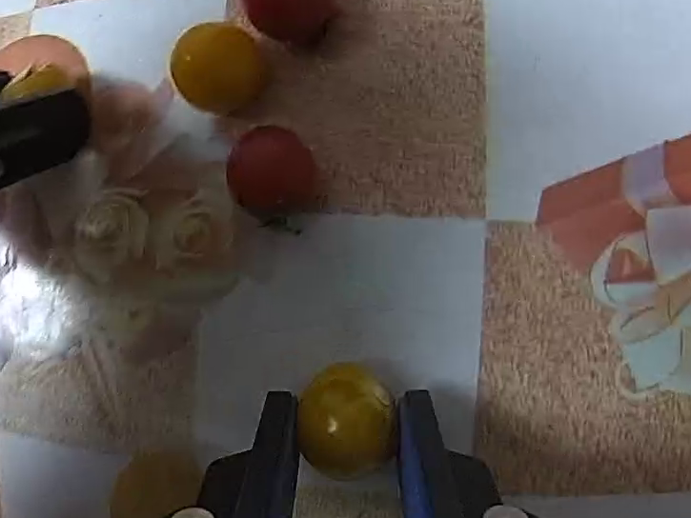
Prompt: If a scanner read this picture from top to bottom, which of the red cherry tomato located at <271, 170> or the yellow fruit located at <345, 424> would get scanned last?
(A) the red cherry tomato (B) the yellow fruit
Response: (B)

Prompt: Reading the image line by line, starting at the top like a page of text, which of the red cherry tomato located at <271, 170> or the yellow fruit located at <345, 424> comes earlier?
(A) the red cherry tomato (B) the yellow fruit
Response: (A)

